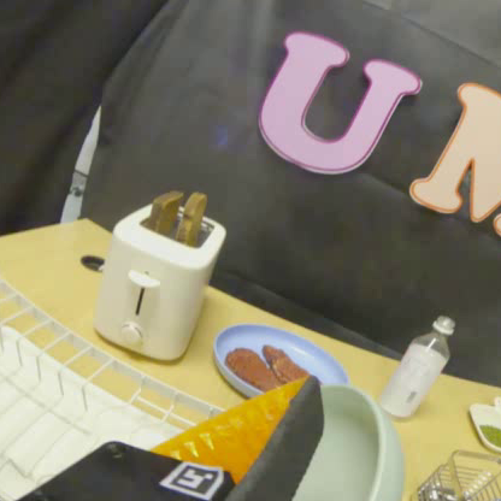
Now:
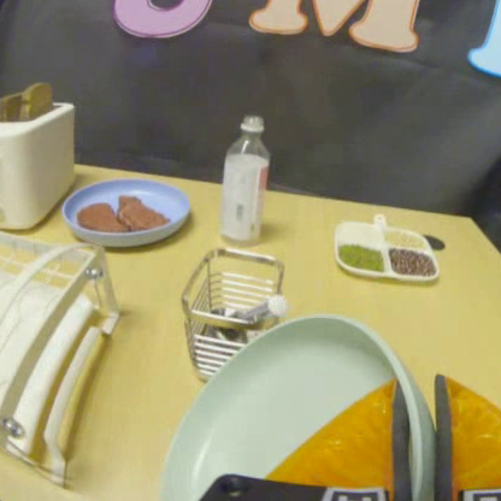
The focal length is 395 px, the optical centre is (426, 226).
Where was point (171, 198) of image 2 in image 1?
[322, 361]
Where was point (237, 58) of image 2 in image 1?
[384, 218]
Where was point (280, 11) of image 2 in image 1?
[439, 186]
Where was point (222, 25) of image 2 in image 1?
[376, 180]
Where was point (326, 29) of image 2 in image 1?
[476, 215]
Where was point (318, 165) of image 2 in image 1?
hidden
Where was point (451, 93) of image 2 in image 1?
out of view
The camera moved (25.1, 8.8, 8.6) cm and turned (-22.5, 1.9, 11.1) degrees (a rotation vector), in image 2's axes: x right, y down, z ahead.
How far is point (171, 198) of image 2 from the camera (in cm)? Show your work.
Match in image 1: (322, 361)
Lens distortion: too large to triangulate
Depth by eye ≈ 56.8 cm
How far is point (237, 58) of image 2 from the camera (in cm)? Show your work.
Match in image 1: (384, 218)
Lens distortion: too large to triangulate
Depth by eye ≈ 69.1 cm
